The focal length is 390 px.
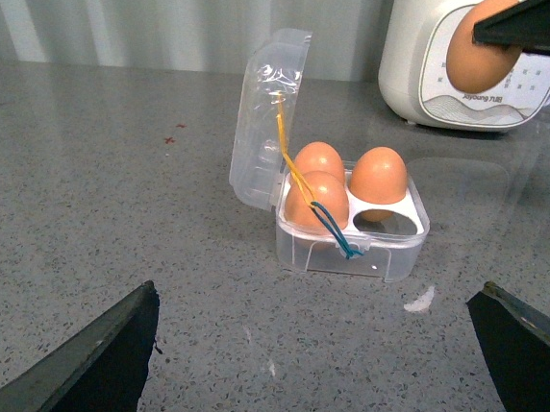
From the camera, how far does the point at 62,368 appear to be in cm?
6.8

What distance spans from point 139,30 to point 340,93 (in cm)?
38.2

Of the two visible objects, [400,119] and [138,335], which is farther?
[400,119]

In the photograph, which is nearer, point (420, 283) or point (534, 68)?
point (420, 283)

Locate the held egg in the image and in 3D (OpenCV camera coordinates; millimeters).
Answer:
(480,56), at (103, -75, 191)

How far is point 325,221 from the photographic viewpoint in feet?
0.729

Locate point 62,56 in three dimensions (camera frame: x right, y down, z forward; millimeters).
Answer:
(-403, -284, 733)

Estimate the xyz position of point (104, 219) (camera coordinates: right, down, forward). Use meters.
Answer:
(-0.131, 0.010, 0.295)

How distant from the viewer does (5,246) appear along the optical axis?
26.3 cm

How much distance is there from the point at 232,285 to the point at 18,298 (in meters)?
0.124

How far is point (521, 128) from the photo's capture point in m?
0.526

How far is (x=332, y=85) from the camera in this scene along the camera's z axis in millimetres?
681

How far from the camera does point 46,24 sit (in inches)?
27.79

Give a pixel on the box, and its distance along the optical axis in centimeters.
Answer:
(354, 246), 22.9 centimeters

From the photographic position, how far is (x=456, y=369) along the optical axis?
0.192 m

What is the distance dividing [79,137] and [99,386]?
0.418 m

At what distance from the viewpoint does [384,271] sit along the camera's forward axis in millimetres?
244

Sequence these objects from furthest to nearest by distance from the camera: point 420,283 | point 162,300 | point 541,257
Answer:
point 541,257 > point 420,283 > point 162,300

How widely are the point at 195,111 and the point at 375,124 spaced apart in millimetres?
243
